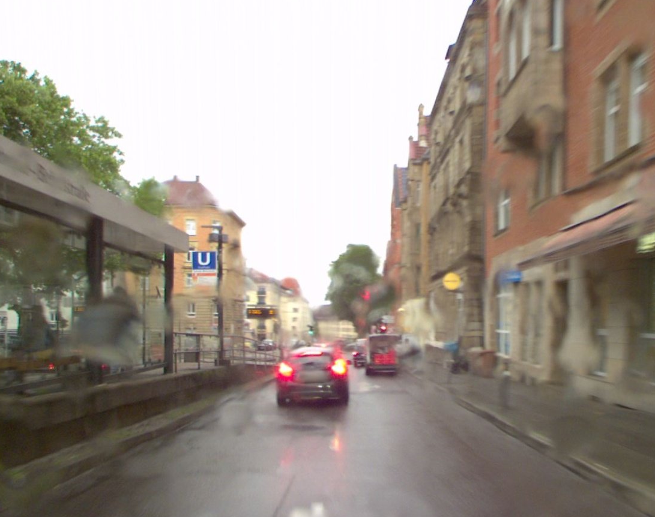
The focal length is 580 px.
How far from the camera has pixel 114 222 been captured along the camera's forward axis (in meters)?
9.25

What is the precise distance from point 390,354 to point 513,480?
21331 mm

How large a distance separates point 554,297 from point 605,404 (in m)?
4.11

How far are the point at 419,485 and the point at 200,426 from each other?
6.08 m

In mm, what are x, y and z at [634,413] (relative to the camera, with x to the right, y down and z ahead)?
(5389, 2674, 9750)

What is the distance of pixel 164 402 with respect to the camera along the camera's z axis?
1147 centimetres

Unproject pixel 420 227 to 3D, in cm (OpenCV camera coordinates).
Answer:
(735, -221, 4586)

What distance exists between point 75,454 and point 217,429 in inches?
143

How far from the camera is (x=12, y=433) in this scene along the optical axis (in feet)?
20.2

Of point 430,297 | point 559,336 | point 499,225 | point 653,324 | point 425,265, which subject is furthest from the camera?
point 425,265

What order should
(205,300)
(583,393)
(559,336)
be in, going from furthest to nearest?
(205,300)
(559,336)
(583,393)

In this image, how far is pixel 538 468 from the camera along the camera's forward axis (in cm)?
678

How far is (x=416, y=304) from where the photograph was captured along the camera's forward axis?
40.3m

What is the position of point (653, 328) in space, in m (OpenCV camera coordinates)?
(6.12, 1.31, 10.66)

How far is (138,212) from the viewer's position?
10.2 metres

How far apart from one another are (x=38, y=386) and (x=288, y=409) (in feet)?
23.0

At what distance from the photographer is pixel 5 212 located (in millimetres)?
6763

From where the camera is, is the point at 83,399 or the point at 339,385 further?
the point at 339,385

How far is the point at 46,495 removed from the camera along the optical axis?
19.5ft

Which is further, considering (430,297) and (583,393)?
(430,297)

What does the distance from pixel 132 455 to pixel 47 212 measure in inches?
138

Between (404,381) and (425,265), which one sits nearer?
(404,381)

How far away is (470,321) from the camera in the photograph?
2574 cm
